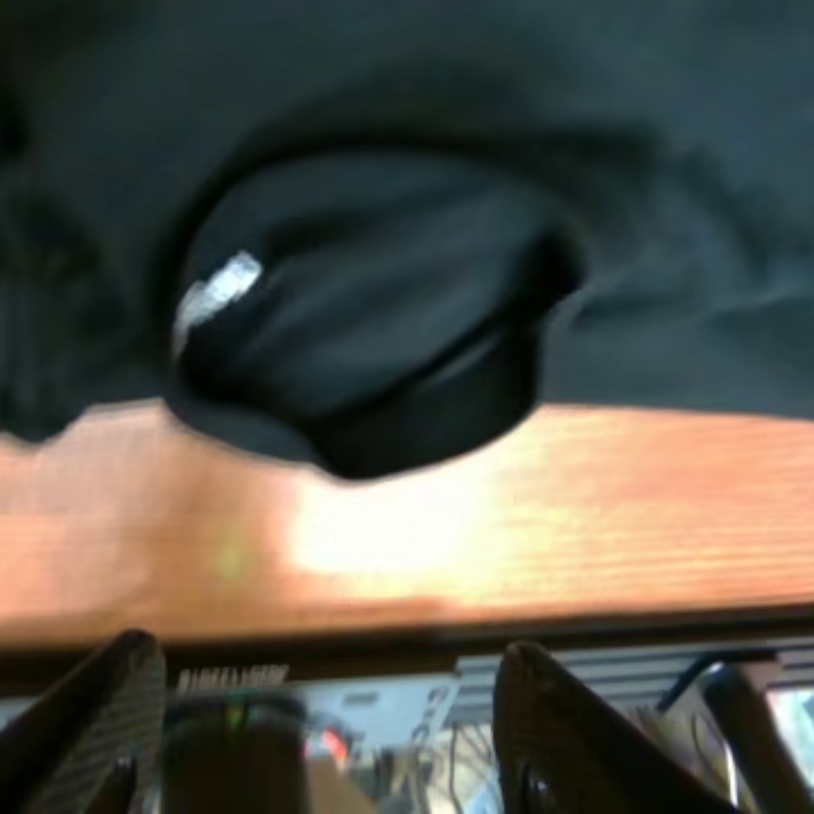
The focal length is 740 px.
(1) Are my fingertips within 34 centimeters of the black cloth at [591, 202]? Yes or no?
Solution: Yes
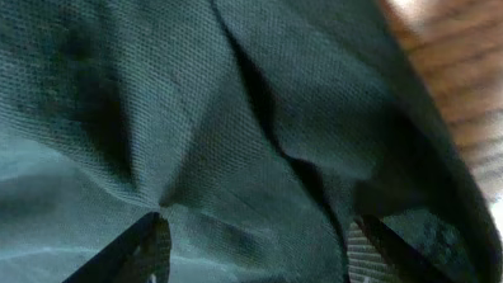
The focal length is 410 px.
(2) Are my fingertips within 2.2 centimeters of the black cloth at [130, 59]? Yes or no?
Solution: No
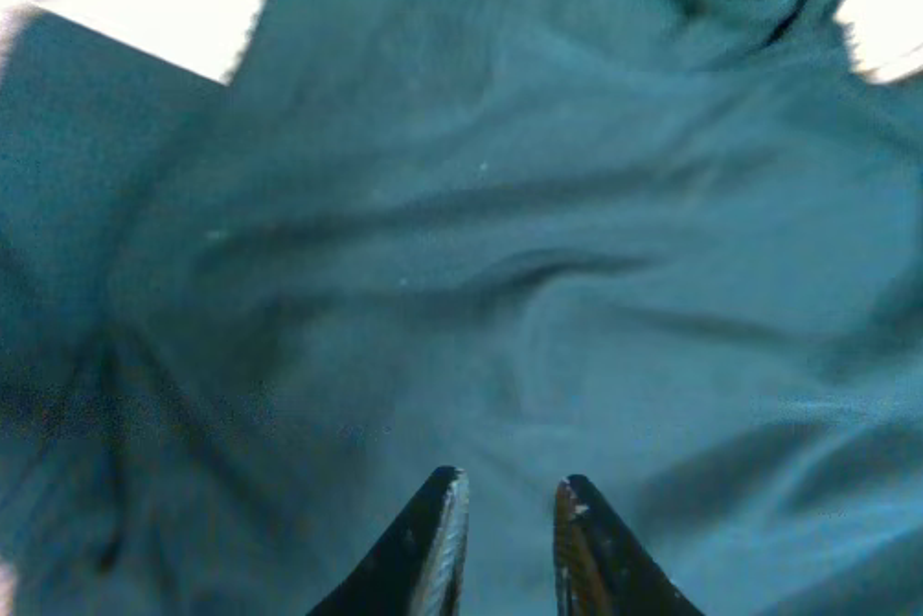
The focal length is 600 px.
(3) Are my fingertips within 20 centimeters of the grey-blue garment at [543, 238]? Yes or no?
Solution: Yes
